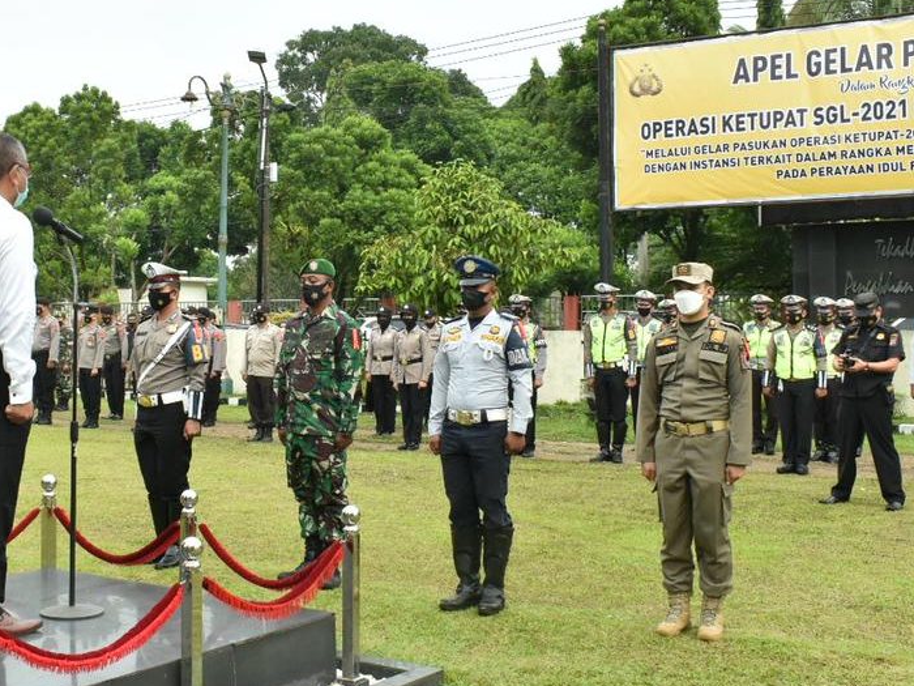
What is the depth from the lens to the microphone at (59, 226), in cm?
528.9
